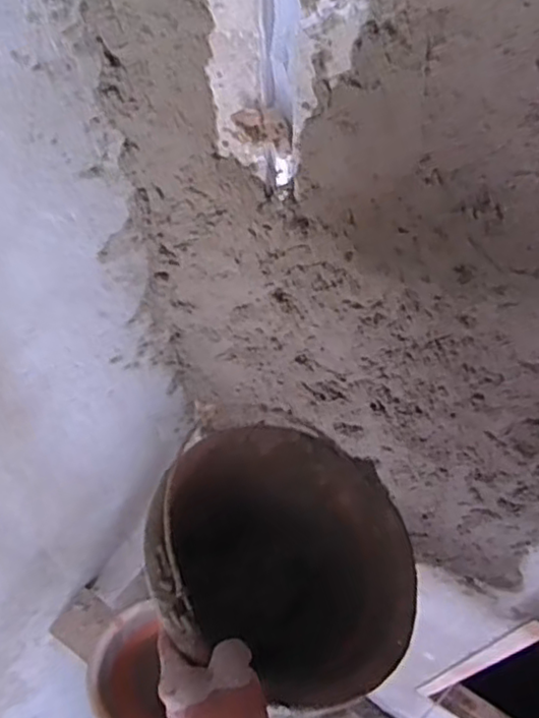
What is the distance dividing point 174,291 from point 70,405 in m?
0.252

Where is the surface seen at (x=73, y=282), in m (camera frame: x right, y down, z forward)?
(-0.273, -0.107, 0.963)

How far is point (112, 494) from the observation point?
1423 mm

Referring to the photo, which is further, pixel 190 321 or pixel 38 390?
pixel 190 321

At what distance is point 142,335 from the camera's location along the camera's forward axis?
1.185m

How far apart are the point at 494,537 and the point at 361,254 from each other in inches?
25.40

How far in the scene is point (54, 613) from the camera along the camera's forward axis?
1487 millimetres

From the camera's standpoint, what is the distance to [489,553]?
122.7 centimetres

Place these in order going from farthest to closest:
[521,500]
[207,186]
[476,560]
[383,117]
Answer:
[476,560], [521,500], [207,186], [383,117]

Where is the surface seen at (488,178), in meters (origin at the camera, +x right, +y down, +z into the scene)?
(0.189, -0.156, 0.590)

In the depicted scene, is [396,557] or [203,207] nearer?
[396,557]

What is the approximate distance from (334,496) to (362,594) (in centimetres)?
10.0

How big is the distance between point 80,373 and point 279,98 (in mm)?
556

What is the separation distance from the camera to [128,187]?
0.945m

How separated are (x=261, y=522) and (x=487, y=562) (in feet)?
2.359

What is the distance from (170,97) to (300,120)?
16.4 cm

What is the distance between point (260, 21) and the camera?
654mm

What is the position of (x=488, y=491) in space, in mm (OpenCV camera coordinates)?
(334, 203, 1035)

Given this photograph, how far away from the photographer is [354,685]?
1.881 ft

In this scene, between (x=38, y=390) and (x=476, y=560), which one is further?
(x=476, y=560)

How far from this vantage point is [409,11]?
534 mm

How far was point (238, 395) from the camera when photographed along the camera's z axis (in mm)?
1313

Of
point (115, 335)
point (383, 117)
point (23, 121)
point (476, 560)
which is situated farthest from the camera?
point (476, 560)
